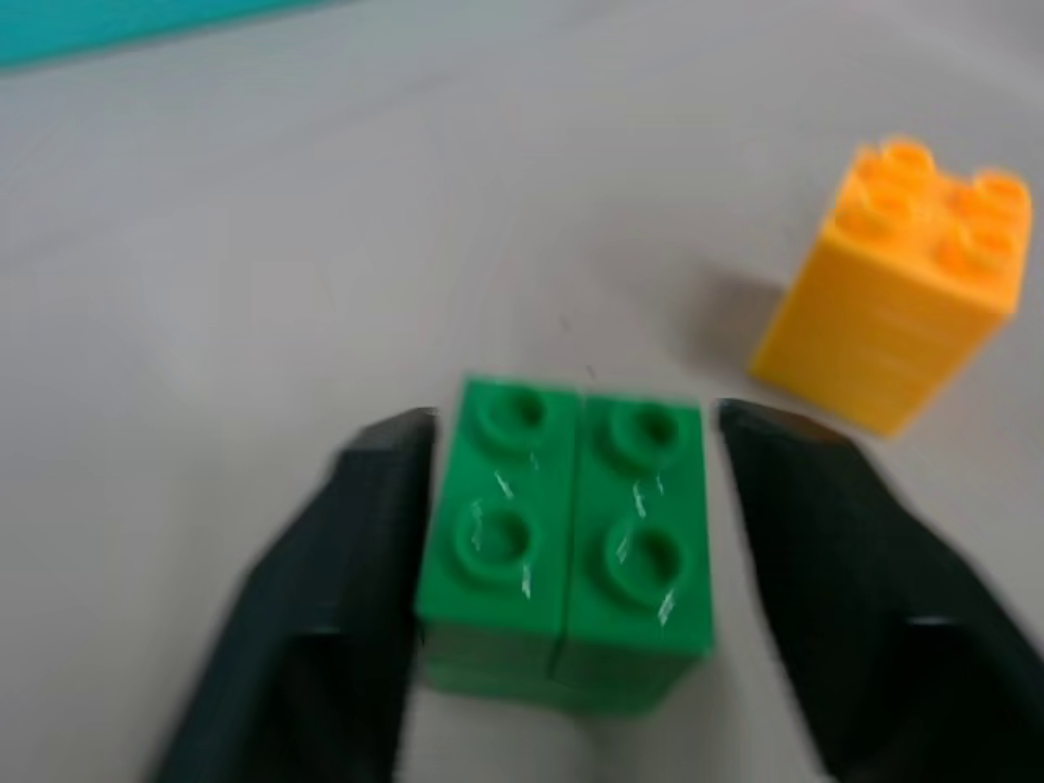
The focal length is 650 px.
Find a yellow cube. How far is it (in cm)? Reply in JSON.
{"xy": [899, 286], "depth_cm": 10.3}
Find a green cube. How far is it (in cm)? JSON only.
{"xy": [566, 539], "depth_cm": 7.4}
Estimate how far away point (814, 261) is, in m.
0.109
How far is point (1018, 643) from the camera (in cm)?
6.3
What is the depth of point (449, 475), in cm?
7.7
